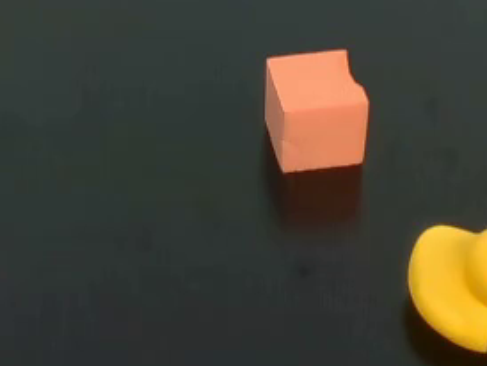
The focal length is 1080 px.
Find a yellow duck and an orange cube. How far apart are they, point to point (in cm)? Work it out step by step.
Yellow duck: at (459, 267), depth ≈ 41.2 cm
Orange cube: at (317, 105), depth ≈ 47.2 cm
Difference in the image plane ≈ 7.5 cm
Depth difference = 47.2 - 41.2 = 6.0 cm
Total distance = √(difference in the image plane² + depth difference²) = √(7.5² + 6.0²) = 9.6 cm
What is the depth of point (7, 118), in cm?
52.2
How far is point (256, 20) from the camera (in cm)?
57.6
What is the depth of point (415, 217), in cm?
46.0
